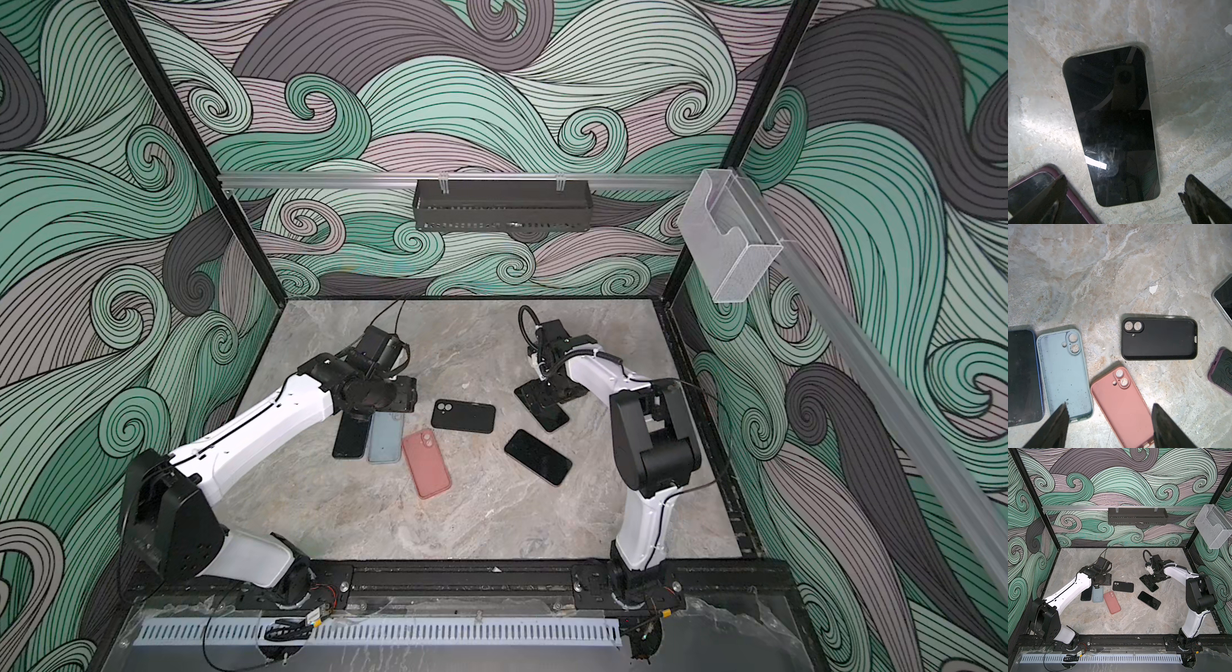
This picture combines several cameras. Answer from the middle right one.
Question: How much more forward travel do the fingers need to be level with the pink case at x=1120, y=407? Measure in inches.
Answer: Roughly 3.9 in ahead of the tips.

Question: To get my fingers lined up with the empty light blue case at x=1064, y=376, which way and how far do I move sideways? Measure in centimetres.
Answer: Close to 7.6 cm to the left.

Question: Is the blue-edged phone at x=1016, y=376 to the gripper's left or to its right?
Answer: Left, I think.

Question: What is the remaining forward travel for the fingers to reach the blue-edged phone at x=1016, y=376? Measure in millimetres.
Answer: It's 103 mm.

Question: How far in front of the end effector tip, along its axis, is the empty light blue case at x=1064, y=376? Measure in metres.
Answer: Still 0.114 m.

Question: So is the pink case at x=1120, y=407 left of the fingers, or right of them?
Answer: Right, judging by the image.

